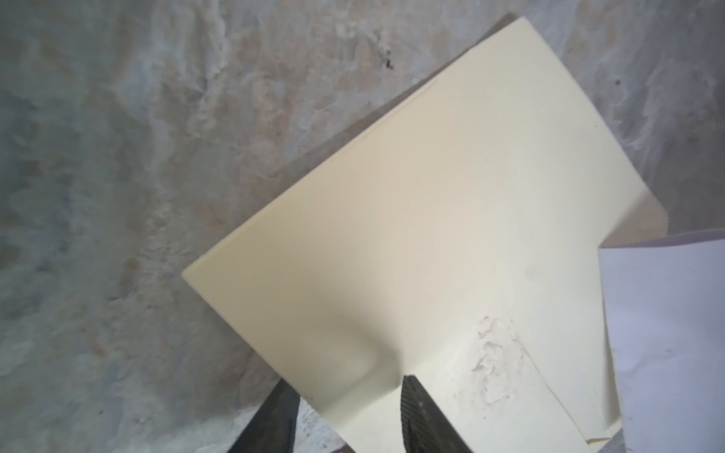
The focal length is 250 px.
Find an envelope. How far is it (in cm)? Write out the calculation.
Pixel: (431, 235)
Edges: (319, 414), (635, 171)
Span in pixels = √((635 − 319)² + (414 − 171)²) = 399 px
Physical span ≈ 16.2 cm
Depth = focal length × physical span / span in pixels = 250 × 16.2 / 399 = 10.2 cm
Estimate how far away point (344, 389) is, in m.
0.099
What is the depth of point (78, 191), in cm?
6.9
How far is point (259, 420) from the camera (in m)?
0.068
